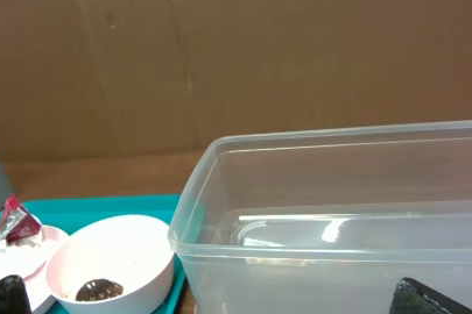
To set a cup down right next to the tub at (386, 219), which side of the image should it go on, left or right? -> Right.
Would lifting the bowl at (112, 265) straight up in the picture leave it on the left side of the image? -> Yes.
